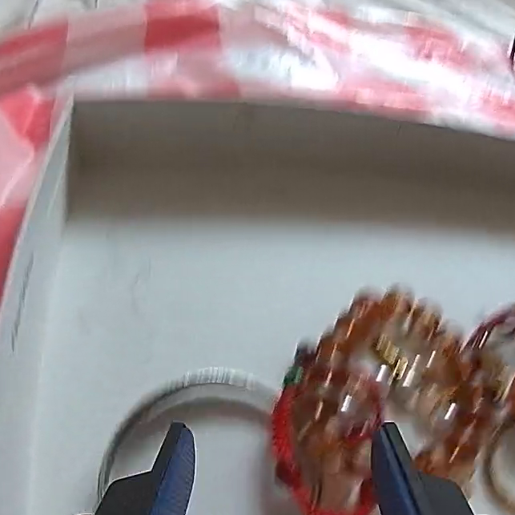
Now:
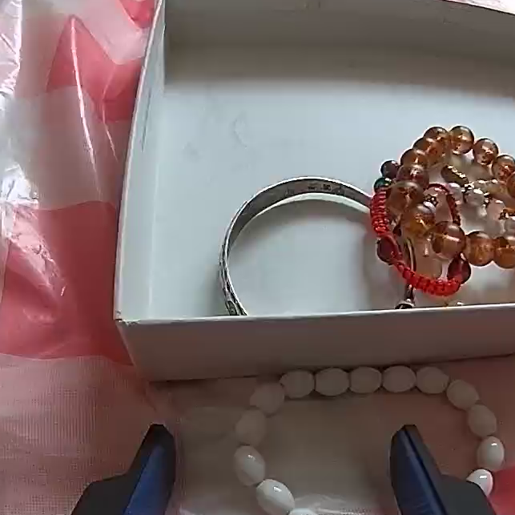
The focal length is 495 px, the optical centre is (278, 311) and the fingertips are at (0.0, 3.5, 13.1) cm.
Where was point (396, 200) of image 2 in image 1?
[305, 407]
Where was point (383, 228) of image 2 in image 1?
[285, 447]
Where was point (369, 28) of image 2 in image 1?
[303, 144]
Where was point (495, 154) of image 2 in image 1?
[435, 325]
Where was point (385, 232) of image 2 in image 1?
[287, 452]
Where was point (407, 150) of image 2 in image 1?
[327, 331]
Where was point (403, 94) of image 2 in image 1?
[337, 233]
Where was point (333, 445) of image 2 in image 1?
out of view
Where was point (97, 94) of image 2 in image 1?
out of view
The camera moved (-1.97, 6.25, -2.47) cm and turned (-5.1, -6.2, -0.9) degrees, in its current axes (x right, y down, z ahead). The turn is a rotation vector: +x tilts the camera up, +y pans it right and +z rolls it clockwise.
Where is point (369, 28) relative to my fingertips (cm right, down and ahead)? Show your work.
Same point in image 1: (303, 144)
Lens distortion: too large to triangulate
Depth: about 22.9 cm
Right of the camera: about 4.9 cm
Down from the camera: about -15.1 cm
From the fingertips = (right, down, depth) - fingertips = (4.9, -15.1, 22.9) - (0.0, 3.5, 13.1) = (4.9, -18.6, 9.8) cm
Would closing now pinch that exact spot? no
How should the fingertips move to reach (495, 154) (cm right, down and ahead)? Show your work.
Same point in image 1: (435, 325)
Lens distortion: too large to triangulate
Depth: about 17.9 cm
Right of the camera: about 8.8 cm
Down from the camera: about -6.3 cm
From the fingertips = (right, down, depth) - fingertips = (8.8, -6.3, 17.9) - (0.0, 3.5, 13.1) = (8.8, -9.8, 4.8) cm
Would closing now pinch that exact spot? no
